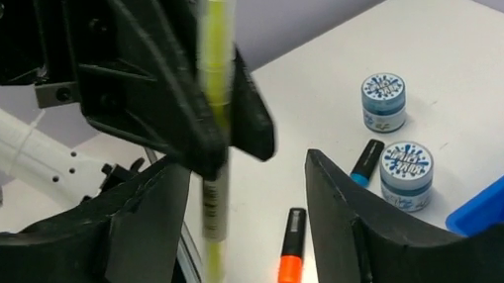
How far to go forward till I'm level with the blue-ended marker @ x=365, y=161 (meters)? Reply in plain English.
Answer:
The forward distance from the fingertips along the approach axis to the blue-ended marker @ x=365, y=161 is 0.222m.
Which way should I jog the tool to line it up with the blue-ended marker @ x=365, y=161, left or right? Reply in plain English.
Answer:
To reach the blue-ended marker @ x=365, y=161, the hand has to go right.
